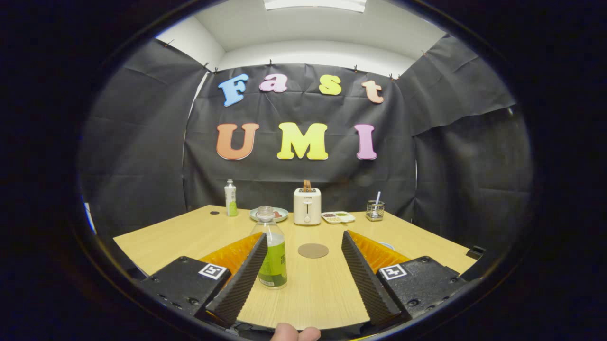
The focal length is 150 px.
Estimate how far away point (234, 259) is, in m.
0.087
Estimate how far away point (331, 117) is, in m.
0.981
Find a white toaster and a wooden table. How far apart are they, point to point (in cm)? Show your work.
White toaster: pixel (307, 206), depth ~ 62.9 cm
Wooden table: pixel (189, 236), depth ~ 35.7 cm
Gap in the image plane ~ 41.4 cm
Depth gap = 62.9 - 35.7 = 27.2 cm
Straight-line distance = sqrt(gap in the image plane**2 + depth gap**2) = sqrt(41.4**2 + 27.2**2) = 49.5 cm
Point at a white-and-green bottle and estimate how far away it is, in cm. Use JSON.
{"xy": [230, 198], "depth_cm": 67.5}
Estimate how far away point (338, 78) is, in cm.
97.4
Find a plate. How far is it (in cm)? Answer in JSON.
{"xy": [281, 212], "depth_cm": 78.8}
